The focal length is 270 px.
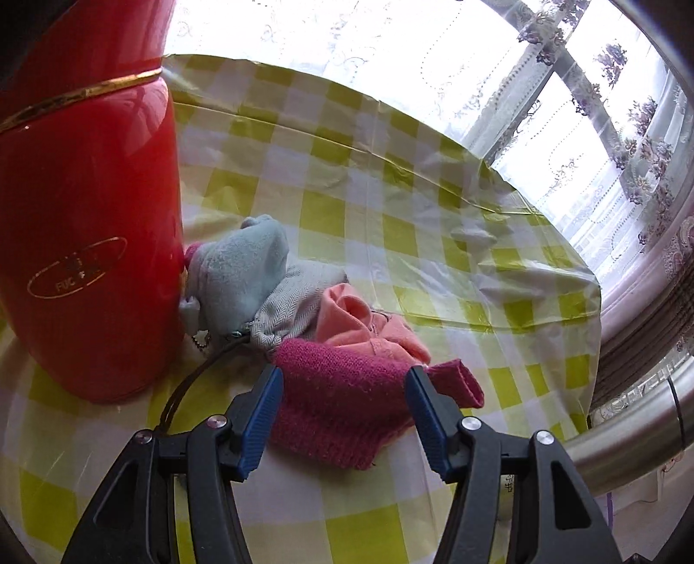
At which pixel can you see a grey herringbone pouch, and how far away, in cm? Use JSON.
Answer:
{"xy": [296, 304], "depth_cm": 18.5}

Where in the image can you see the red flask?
(86, 217)

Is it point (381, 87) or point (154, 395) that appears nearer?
point (154, 395)

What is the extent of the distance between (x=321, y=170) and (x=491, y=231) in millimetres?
328

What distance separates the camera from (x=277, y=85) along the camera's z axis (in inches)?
11.10

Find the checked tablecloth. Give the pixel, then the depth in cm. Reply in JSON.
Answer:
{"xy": [389, 208], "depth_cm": 35.7}

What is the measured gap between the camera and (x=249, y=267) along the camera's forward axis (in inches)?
6.12

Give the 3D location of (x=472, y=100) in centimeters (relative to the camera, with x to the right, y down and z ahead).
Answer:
(26.1, -39.9, 37.9)

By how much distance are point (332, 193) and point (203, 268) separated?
233 millimetres

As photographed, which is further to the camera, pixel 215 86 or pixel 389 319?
pixel 215 86

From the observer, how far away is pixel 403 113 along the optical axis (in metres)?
0.369

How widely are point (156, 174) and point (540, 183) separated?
82.1cm

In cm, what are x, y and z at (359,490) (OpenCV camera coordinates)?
(1.2, 13.2, 15.0)

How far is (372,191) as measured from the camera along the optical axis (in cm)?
34.8

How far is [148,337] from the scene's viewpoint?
113 millimetres

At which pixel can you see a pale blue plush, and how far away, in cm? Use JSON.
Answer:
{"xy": [248, 270], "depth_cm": 15.5}

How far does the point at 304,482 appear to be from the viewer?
0.467ft

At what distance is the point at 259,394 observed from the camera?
94mm

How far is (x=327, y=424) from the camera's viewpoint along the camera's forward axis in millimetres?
143

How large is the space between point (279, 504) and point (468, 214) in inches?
19.59

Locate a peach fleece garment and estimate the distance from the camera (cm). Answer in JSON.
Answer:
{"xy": [368, 329], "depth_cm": 18.8}

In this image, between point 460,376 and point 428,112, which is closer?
point 460,376
